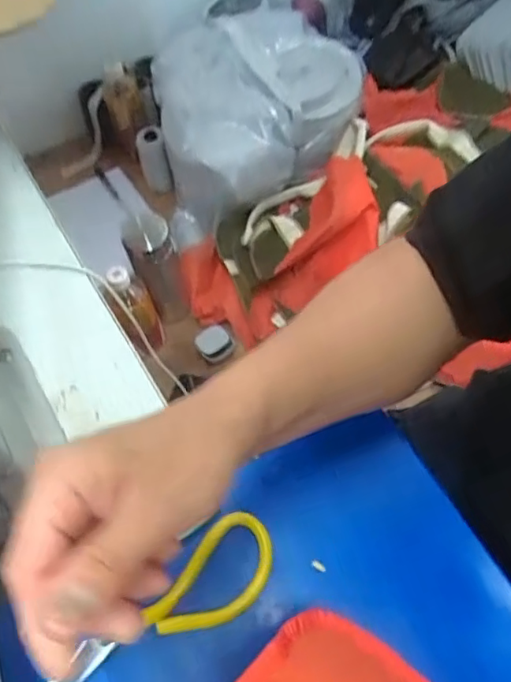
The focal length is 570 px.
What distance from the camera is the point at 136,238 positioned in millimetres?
880

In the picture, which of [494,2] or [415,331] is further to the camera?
[494,2]

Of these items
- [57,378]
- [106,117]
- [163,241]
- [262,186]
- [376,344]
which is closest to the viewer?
[376,344]

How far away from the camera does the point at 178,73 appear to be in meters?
1.037

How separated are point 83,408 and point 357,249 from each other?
0.608 meters

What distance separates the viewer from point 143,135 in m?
1.108

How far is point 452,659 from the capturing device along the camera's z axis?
1.302 ft

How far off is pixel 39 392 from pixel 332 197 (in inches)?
24.55

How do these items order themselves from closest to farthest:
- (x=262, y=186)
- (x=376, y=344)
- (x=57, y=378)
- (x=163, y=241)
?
(x=376, y=344), (x=57, y=378), (x=163, y=241), (x=262, y=186)

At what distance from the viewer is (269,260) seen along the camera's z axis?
99.2 cm

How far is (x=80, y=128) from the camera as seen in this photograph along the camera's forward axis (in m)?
1.272

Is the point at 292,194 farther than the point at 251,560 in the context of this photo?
Yes

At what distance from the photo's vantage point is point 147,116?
122.9 centimetres

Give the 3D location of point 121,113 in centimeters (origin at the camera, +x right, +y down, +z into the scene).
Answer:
(-25.8, -43.7, 116.8)

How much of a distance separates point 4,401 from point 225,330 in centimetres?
55.5

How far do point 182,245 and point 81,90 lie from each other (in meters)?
0.394

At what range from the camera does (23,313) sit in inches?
21.33

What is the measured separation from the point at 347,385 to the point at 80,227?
3.218ft

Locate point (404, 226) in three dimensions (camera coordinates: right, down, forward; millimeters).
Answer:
(235, -177, 917)

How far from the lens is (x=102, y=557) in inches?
8.71

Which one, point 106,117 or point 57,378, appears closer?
point 57,378

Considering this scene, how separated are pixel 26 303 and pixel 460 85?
923 millimetres

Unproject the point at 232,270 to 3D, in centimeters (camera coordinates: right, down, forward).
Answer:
(-4.1, -12.4, 104.1)
